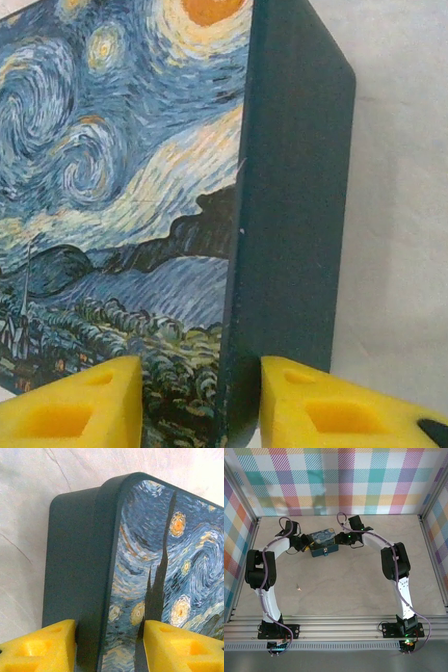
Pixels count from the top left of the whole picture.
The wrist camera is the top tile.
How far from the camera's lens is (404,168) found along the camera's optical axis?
138 mm

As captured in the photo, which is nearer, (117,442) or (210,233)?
(117,442)

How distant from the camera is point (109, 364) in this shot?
0.084m

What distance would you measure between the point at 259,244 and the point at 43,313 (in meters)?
0.068

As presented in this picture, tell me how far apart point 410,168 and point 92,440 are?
123 millimetres

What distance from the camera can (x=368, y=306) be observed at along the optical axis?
140 millimetres

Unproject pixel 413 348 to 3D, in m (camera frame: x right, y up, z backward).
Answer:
(0.059, -0.039, -0.132)

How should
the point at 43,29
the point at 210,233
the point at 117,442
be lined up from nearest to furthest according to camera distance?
the point at 117,442, the point at 210,233, the point at 43,29

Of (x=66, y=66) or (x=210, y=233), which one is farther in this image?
(x=66, y=66)

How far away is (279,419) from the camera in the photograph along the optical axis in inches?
2.72

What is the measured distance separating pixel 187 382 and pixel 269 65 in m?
0.068

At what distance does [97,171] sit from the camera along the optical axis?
0.106 meters

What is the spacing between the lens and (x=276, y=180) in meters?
0.092

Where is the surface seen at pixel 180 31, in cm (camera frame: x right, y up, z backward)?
(-1.0, 4.5, -9.5)

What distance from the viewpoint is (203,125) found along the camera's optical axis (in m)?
0.089

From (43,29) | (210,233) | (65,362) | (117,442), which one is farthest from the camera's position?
(43,29)

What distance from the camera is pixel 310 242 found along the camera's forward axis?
113mm

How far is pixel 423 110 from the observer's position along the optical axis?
137 mm

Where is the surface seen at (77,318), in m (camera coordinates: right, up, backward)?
(-0.039, -0.025, -0.105)

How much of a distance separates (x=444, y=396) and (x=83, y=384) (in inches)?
4.22

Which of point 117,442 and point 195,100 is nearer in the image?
point 117,442

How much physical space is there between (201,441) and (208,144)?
6.1 centimetres

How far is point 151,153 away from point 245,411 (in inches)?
2.40
